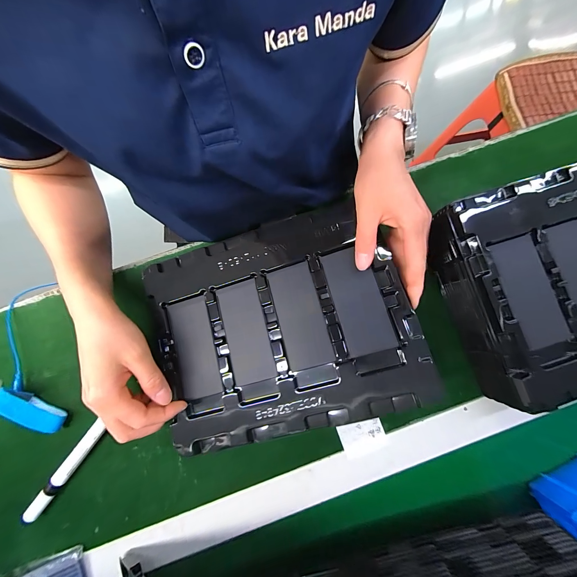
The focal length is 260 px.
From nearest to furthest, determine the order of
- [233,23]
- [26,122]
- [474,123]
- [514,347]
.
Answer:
[233,23] < [26,122] < [514,347] < [474,123]

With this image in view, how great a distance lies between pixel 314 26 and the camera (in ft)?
0.515

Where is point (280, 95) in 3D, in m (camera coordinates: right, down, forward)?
(-0.005, -0.133, 0.178)

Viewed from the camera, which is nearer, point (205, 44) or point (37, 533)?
point (205, 44)

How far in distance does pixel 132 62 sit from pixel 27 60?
5.6 cm

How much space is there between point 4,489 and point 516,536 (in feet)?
1.684

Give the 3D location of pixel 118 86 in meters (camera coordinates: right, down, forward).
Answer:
(-0.104, -0.123, 0.158)

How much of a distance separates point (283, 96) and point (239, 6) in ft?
0.161

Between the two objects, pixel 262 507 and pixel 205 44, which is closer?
pixel 205 44

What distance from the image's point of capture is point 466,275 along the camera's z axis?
0.887 feet

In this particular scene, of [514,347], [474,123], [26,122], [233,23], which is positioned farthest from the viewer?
[474,123]

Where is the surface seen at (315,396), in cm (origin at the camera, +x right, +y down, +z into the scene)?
(2.6, 10.4, 25.0)

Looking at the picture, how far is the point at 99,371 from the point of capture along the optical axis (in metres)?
0.228

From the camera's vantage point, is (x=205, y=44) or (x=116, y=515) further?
(x=116, y=515)

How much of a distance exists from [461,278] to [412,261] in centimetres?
8.2

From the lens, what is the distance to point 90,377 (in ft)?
0.746

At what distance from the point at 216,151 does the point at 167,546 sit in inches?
15.41

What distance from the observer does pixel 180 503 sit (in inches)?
11.22

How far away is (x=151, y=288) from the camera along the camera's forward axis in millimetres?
302

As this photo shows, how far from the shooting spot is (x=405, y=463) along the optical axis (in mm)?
294

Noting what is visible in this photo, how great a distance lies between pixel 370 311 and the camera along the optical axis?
25.8cm

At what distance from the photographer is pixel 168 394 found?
0.262 m

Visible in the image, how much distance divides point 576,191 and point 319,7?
0.304m
